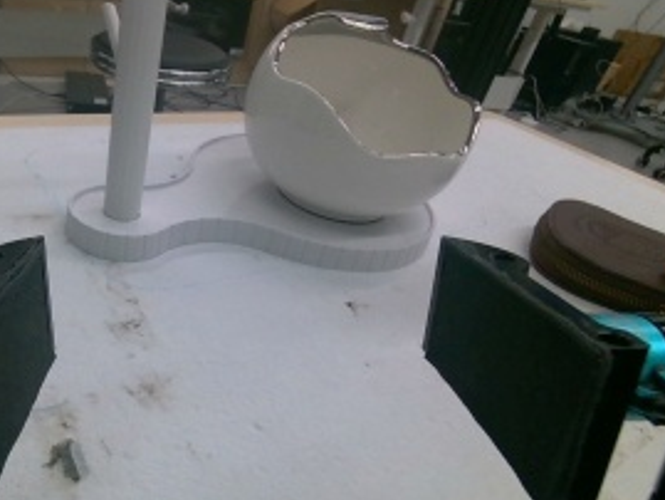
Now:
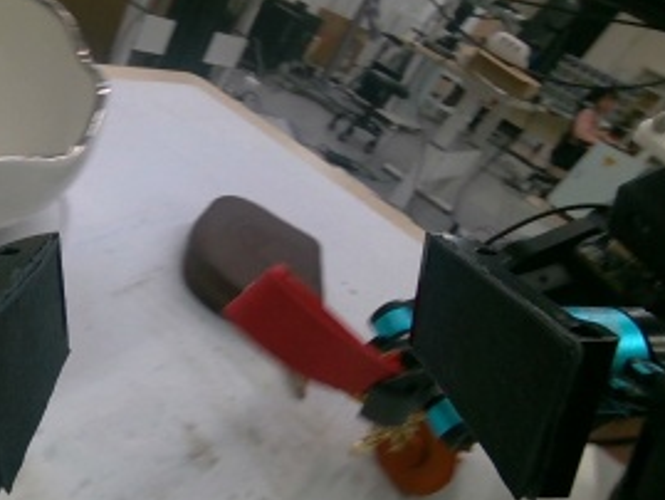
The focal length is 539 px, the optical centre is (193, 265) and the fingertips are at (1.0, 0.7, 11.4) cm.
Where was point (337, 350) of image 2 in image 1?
out of view
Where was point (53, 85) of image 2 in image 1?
[431, 112]
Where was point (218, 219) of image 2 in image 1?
[563, 215]
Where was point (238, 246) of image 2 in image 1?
[589, 235]
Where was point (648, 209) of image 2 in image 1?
out of view
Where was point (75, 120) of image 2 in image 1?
[458, 132]
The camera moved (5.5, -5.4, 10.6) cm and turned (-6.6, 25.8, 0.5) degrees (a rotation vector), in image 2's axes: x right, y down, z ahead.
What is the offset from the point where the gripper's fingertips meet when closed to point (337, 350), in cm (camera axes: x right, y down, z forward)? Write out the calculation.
In image 1: out of view, so can't triangulate
Depth ≈ 17.0 cm
Right of the camera = (x − centre x) × depth / focal length = (337 − 193) × 17.0 / 539 = 4.5 cm
Down from the camera = (y − centre y) × depth / focal length = (350 − 265) × 17.0 / 539 = 2.7 cm
From the fingertips = (right, down, depth) − fingertips = (4.5, 2.7, 17.0) − (1.0, 0.7, 11.4) = (3.5, 2.0, 5.6) cm
Would closing now pinch that exact spot? no
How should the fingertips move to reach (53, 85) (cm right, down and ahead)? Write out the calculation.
In image 1: (431, 112)
Lens distortion: small
Corrected for the turn = (431, 112) rotated by (6.6, -25.8, -0.5) degrees = (176, 57)
Shift in x = 176 − 53 = 123 px
Pixels from centre = 176 − 193 = -17 px
Depth = (focal length × move right − pixels from centre × move ahead) / shift = (539 × 5.5 − (-17) × 10.6) / 123 = (2964.5 − (-180.2)) / 123 = 3144.7 / 123 = 25.6 cm
Right of the camera = (x − centre x) × depth / focal length = (53 − 193) × 25.6 / 539 = -6.6 cm
Down from the camera = (y − centre y) × depth / focal length = (85 − 265) × 25.6 / 539 = -8.5 cm
From the fingertips = (right, down, depth) − fingertips = (-6.6, -8.5, 25.6) − (1.0, 0.7, 11.4) = (-7.6, -9.2, 14.2) cm
Would closing now pinch that exact spot? no
